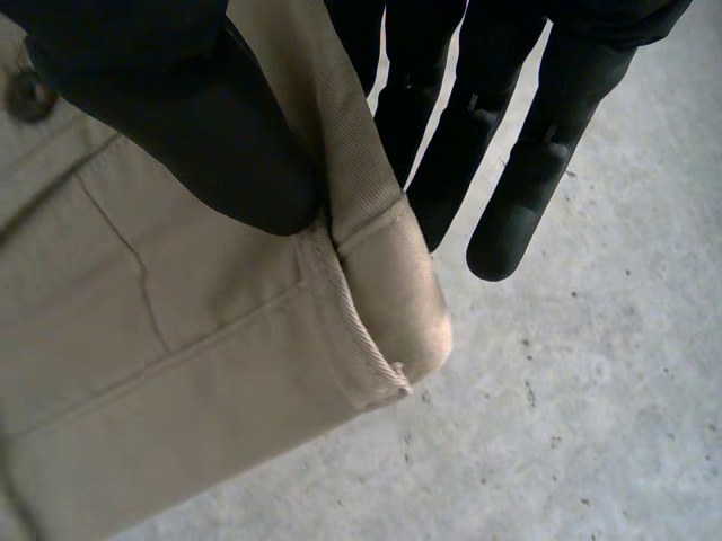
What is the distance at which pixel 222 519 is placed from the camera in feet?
1.631

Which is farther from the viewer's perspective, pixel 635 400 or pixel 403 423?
pixel 635 400

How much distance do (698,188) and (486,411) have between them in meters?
0.646

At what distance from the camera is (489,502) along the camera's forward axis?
604 millimetres

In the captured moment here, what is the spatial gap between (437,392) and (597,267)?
1.202 feet

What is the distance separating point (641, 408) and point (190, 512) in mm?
690

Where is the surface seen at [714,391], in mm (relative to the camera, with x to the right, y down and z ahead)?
(632, 221, 778)

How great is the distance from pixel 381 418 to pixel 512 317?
25.5 cm

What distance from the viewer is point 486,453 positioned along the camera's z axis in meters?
0.616

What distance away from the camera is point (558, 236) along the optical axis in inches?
28.67

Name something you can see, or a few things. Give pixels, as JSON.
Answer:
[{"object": "dark button", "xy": [28, 95]}]

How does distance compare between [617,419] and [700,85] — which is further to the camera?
[700,85]

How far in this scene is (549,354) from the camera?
0.681 metres

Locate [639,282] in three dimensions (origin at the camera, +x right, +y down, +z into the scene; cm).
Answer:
(49.1, 2.7, 76.7)

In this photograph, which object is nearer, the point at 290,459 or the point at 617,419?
the point at 290,459

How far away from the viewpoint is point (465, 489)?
596mm

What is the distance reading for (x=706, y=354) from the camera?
0.789m

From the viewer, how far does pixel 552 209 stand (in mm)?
737
